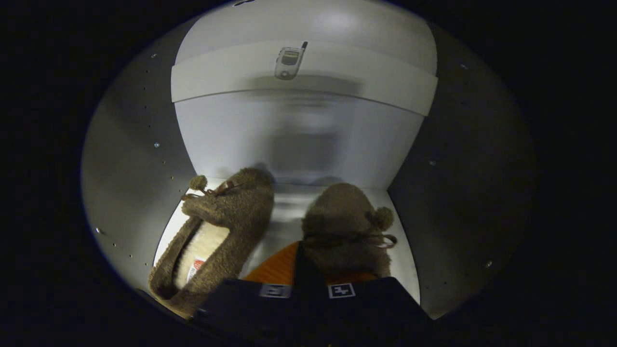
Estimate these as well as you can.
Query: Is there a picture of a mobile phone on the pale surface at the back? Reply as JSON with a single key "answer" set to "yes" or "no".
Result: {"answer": "yes"}
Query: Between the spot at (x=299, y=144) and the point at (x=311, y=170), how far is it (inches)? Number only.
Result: 2.0
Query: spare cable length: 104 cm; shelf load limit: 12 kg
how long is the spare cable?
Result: 104 cm
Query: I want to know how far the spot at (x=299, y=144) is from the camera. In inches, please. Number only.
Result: 7.4
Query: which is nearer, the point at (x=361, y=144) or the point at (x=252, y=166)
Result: point at (x=361, y=144)
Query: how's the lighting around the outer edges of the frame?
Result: very dark, almost black
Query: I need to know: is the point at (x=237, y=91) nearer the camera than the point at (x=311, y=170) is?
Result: yes
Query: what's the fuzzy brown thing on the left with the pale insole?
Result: a shoe
